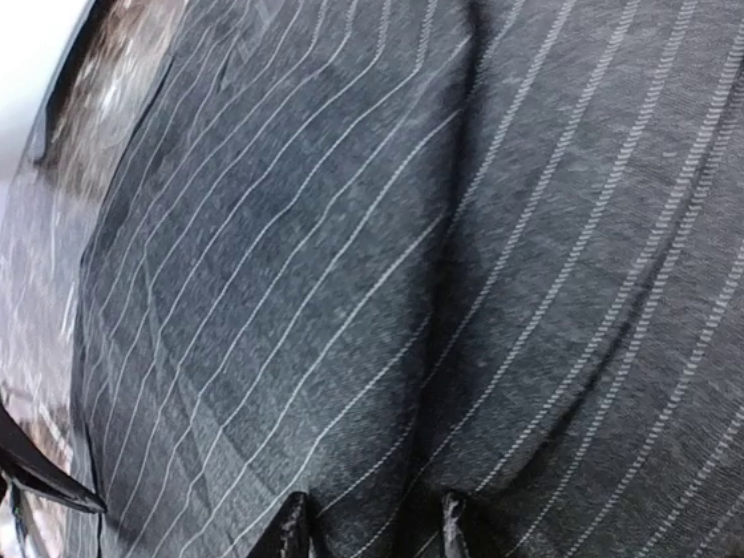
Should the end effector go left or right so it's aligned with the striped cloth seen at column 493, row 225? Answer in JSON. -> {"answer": "right"}
